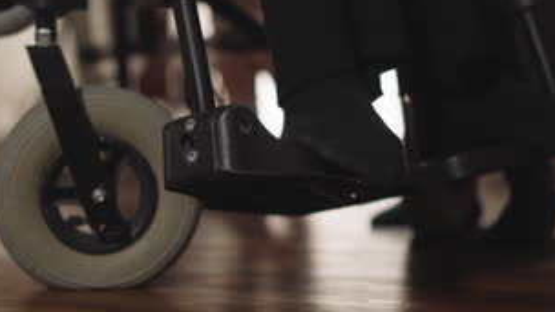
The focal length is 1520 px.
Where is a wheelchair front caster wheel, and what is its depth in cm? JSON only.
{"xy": [61, 214], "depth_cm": 151.7}
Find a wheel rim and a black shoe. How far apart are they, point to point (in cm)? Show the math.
Wheel rim: at (125, 197), depth ≈ 153.2 cm
Black shoe: at (345, 134), depth ≈ 132.6 cm
Offset in the image plane ≈ 21.3 cm
Depth offset = 153.2 − 132.6 = 20.6 cm
Distance = √(offset in the image plane² + depth offset²) = √(21.3² + 20.6²) = 29.6 cm
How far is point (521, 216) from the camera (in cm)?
171.2
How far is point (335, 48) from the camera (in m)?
1.369
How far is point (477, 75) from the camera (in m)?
1.551
